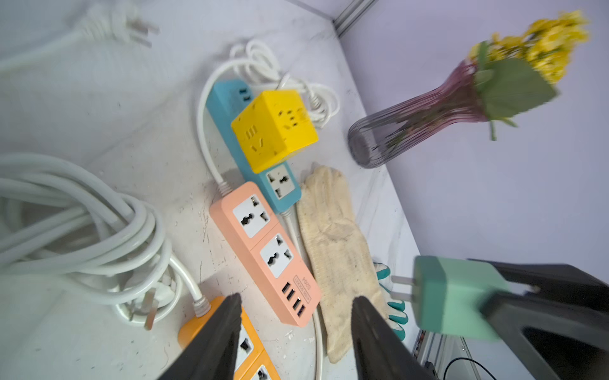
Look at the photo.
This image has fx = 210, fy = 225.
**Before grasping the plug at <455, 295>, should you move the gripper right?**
yes

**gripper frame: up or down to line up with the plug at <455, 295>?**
down

